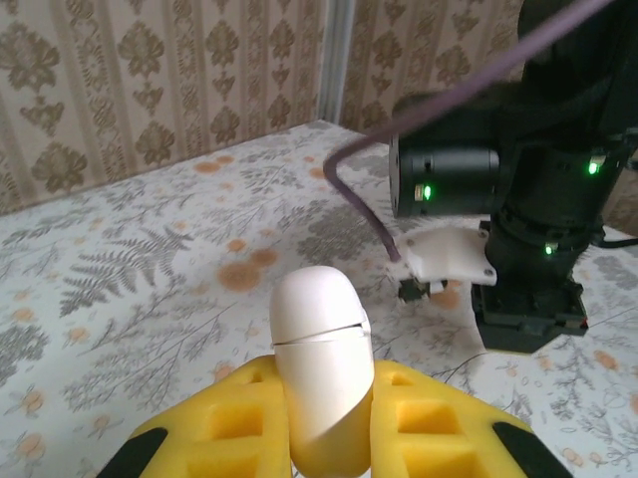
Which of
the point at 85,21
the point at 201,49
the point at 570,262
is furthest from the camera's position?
the point at 201,49

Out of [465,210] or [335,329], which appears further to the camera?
[465,210]

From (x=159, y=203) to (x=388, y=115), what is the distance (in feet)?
1.726

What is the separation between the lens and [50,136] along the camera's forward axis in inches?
19.44

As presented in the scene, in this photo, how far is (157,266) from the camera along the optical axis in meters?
0.413

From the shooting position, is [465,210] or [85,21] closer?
[465,210]

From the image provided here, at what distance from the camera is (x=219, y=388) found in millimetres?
72

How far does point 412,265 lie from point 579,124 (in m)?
0.129

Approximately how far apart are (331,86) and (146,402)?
75.6 centimetres

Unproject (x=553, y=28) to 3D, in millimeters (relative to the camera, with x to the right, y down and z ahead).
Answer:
(90, -82, 150)

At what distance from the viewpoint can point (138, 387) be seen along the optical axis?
0.298 m

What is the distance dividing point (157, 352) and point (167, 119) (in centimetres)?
41.9

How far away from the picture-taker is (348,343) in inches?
2.93

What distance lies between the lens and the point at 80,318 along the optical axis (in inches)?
13.62

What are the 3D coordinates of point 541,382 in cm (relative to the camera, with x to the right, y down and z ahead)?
(19.6, 12.8, 34.3)

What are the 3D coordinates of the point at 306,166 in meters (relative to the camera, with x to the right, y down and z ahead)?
(-0.027, -0.123, 0.655)

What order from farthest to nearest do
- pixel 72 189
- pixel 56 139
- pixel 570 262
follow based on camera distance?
pixel 72 189 → pixel 56 139 → pixel 570 262

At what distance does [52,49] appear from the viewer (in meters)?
0.457

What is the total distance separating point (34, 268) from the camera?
1.279ft

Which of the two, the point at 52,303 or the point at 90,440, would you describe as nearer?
the point at 90,440

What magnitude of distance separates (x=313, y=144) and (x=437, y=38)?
0.297 meters

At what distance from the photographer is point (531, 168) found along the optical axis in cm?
21.3

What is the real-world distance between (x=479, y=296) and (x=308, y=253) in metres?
0.227
